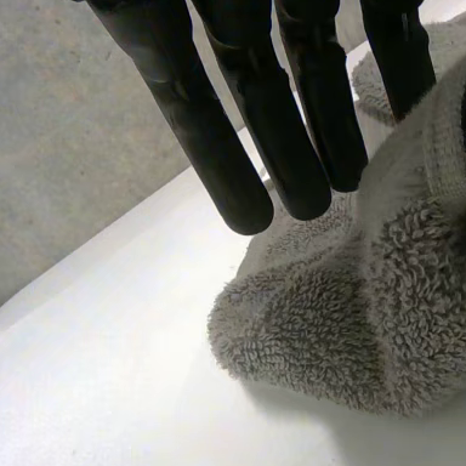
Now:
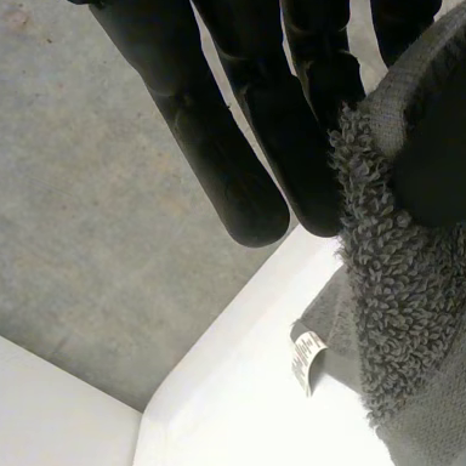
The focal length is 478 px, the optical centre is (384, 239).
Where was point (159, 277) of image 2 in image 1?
[35, 169]
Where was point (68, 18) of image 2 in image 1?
out of view
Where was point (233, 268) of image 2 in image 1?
[130, 180]
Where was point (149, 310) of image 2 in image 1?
[17, 204]
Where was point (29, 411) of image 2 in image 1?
out of view
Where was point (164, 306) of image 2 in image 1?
[37, 204]
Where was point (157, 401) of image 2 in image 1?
[5, 310]
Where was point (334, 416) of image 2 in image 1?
[136, 379]
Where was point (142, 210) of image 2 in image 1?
[24, 84]
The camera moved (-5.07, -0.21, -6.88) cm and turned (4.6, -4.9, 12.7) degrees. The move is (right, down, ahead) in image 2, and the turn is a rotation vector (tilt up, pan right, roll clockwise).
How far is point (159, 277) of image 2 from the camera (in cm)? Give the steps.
Match in image 1: (35, 169)
Lens distortion: small
With the camera's turn undone = (35, 169) rotated by (-4.6, 4.9, -12.7) degrees = (92, 280)
Parallax in x = 92 − 159 = -67 px
Pixels from centre = 92 − 384 = -292 px
Depth = (focal length × move right − pixels from centre × move ahead) / parallax = (478 × (-5.07) − (-292) × (-6.88)) / (-67) = (-2423.46 − 2008.96) / (-67) = -4432.42 / (-67) = 66.2 cm
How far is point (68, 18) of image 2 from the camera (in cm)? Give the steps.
Match in image 1: out of view, so can't triangulate
Estimated depth ≈ 55.9 cm
